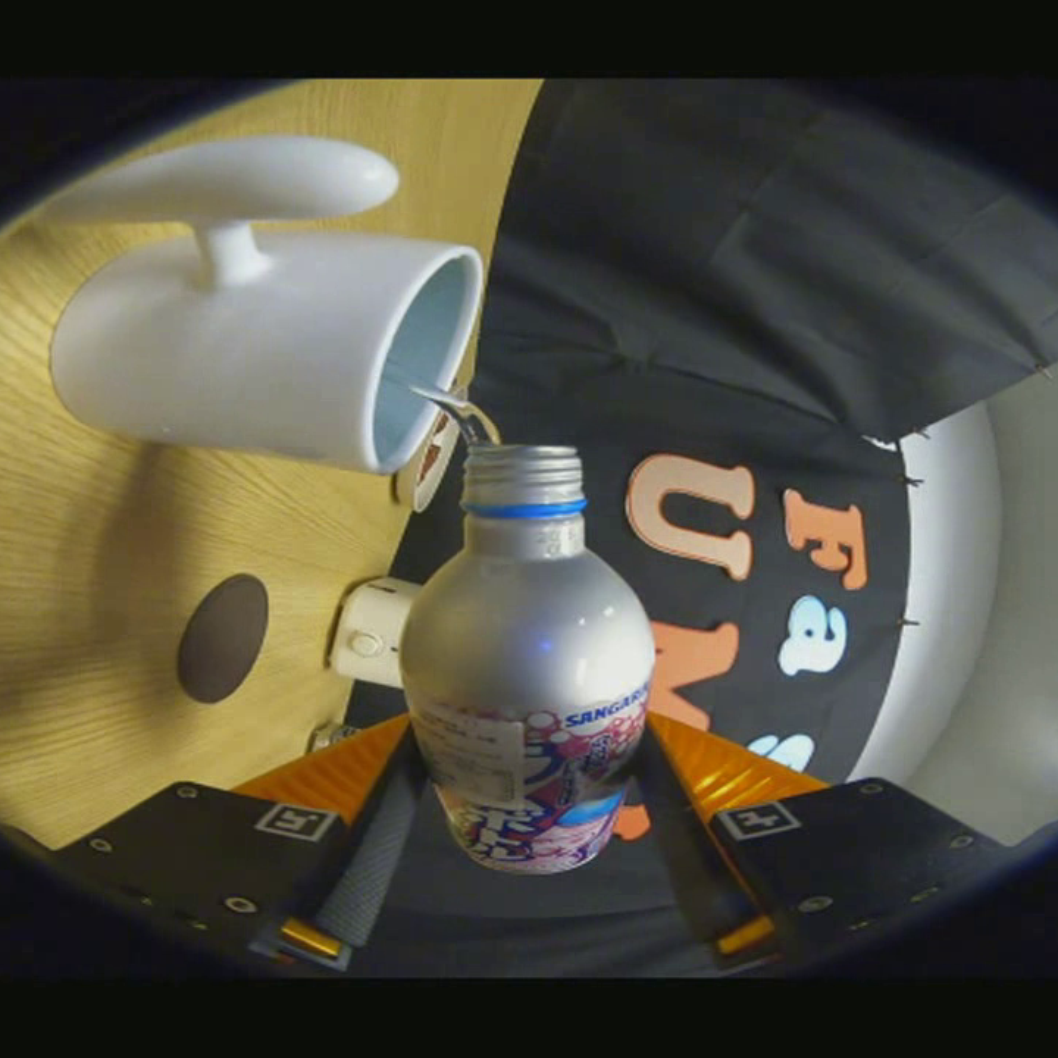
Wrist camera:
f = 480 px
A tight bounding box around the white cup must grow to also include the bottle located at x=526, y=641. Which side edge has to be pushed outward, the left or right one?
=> right
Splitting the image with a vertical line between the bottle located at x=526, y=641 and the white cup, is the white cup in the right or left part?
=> left
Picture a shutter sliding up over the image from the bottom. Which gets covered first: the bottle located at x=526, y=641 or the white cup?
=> the bottle
